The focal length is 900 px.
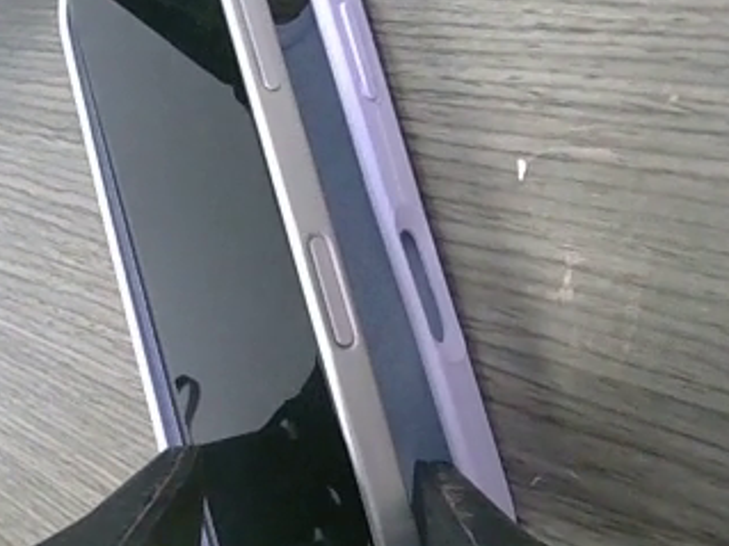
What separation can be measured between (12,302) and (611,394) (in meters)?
0.178

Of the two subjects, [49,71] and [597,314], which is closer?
[597,314]

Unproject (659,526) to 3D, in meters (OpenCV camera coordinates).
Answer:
(0.044, 0.038, 0.131)

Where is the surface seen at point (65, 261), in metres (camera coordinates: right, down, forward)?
(-0.078, -0.003, 0.230)

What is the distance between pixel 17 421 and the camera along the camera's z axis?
0.826 ft

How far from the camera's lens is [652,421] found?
131 mm

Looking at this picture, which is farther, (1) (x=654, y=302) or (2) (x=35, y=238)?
(2) (x=35, y=238)

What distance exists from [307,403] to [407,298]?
2.3 centimetres

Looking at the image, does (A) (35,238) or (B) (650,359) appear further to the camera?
(A) (35,238)

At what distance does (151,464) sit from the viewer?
13.6 cm

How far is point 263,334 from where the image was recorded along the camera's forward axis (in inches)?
5.76

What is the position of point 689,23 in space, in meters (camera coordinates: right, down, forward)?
(0.044, -0.033, 0.127)

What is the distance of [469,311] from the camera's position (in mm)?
151

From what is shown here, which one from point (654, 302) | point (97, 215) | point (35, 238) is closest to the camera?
point (654, 302)

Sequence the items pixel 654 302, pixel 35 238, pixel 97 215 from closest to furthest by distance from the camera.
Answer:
pixel 654 302 < pixel 97 215 < pixel 35 238

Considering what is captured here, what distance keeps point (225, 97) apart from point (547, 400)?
72mm

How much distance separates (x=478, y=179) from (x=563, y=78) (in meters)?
0.020

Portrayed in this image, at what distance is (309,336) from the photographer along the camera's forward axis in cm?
13.9

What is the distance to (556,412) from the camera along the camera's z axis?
141 millimetres

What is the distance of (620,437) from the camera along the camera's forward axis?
134 millimetres

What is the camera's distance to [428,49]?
0.155m
